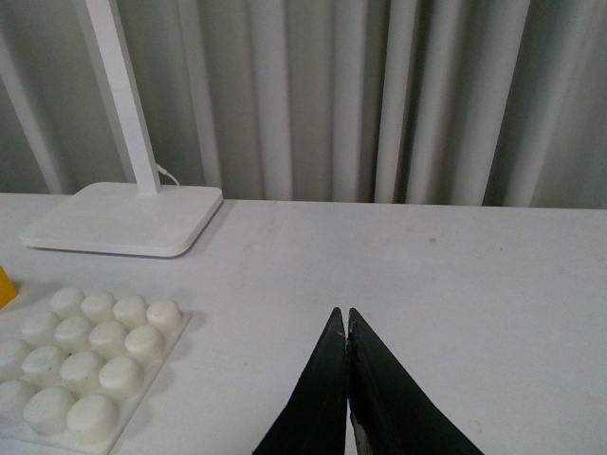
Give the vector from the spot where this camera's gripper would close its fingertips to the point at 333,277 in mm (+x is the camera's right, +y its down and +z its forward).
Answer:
(22, 24, 289)

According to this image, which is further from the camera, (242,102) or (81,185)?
(81,185)

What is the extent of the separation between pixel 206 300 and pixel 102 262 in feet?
0.48

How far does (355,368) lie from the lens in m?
0.08

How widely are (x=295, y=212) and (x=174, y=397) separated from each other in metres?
0.29

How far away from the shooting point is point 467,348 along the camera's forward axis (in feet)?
1.00

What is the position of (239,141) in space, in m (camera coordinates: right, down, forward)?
(-0.096, -0.135, 0.564)

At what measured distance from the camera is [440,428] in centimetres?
6.1

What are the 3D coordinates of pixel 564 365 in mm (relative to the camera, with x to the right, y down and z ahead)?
(201, 103, 288)

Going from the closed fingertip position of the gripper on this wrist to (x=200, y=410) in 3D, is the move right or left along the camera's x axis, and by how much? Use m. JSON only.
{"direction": "left", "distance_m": 0.080}

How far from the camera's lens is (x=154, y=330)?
29.4cm

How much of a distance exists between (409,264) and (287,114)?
10.22 inches

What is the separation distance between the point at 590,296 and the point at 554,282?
0.03m

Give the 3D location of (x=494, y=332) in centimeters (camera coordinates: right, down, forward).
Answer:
(16.2, 8.5, 31.8)

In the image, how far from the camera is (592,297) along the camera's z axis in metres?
0.35

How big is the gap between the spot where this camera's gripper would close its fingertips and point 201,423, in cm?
20.3

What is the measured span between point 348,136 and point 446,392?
353 mm

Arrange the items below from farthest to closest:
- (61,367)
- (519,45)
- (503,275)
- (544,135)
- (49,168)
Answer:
(49,168) → (544,135) → (519,45) → (503,275) → (61,367)

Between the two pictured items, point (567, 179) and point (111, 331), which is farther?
point (567, 179)

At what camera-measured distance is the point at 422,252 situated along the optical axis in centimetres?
42.5

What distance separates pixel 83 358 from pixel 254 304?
0.470ft

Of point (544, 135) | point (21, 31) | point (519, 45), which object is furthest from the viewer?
point (21, 31)

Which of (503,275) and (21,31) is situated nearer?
(503,275)

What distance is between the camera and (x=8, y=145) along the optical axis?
595mm

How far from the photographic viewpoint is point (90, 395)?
242mm

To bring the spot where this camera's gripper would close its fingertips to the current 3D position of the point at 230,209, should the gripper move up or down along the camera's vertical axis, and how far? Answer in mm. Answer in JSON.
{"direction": "up", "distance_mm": 55}

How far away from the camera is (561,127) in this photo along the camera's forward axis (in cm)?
47.5
